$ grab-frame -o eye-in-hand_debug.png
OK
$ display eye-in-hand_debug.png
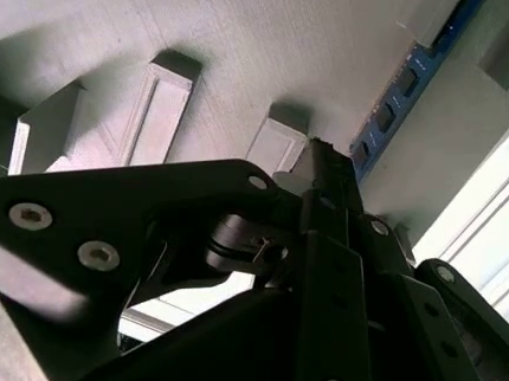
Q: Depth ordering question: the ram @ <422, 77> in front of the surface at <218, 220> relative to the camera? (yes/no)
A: No
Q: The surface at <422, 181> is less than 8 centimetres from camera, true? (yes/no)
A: No
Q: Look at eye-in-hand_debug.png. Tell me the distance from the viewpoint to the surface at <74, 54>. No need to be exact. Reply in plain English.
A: 19 centimetres, roughly.
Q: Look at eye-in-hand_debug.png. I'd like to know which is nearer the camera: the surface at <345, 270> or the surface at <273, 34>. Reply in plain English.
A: The surface at <345, 270> is the nearer one.
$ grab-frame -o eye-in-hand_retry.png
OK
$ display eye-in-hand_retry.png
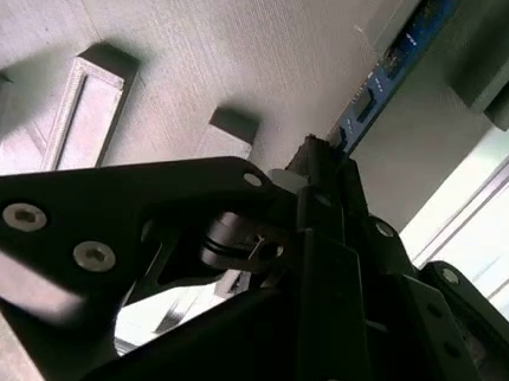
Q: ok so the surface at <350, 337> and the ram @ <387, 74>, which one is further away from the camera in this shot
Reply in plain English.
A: My answer is the ram @ <387, 74>.
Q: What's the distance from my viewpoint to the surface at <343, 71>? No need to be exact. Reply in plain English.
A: Close to 16 centimetres.
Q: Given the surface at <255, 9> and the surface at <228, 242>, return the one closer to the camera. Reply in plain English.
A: The nearer one is the surface at <228, 242>.
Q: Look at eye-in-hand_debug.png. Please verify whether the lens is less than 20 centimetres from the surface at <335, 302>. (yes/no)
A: Yes
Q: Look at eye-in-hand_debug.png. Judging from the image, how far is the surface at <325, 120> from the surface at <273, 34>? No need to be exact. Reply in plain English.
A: About 4 centimetres.
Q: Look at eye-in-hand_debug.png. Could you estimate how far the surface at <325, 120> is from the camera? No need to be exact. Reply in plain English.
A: Somewhere near 19 centimetres.
